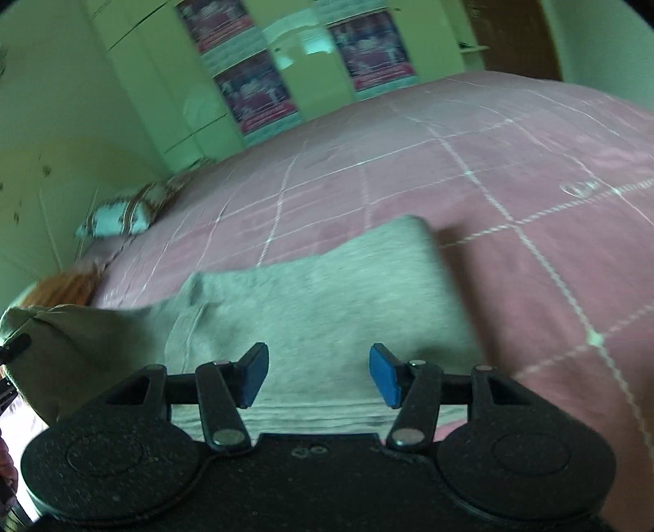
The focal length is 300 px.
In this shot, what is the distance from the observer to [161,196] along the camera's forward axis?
1024 mm

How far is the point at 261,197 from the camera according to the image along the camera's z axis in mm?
561

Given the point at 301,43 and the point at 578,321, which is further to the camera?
the point at 301,43

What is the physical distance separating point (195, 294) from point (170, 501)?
13.43 inches

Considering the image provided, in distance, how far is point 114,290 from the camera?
59.6cm

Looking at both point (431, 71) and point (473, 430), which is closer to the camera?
point (473, 430)

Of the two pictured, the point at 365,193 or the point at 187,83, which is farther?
the point at 187,83

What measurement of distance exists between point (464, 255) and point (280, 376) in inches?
6.84

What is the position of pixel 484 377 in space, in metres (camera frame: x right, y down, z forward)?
(0.049, 0.029, 0.082)

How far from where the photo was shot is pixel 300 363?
8.28 inches

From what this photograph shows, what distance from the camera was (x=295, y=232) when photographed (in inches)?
15.76

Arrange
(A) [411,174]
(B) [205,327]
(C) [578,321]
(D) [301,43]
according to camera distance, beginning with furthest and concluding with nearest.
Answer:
(D) [301,43] → (A) [411,174] → (B) [205,327] → (C) [578,321]

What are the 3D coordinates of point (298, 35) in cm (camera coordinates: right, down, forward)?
(-14.9, -138.9, 131.5)

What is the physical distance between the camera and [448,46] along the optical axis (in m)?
1.28

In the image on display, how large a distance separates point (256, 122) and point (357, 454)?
193.9 centimetres

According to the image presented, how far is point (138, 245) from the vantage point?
760 millimetres

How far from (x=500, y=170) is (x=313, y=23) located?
1651 mm

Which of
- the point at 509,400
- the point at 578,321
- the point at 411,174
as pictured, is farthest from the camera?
the point at 411,174

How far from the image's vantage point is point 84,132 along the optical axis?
112.2 cm

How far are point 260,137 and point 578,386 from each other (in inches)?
76.16

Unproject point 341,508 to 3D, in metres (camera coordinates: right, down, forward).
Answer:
(0.003, 0.037, 0.040)

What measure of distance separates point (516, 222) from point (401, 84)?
1661 mm

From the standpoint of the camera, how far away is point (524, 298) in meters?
0.18
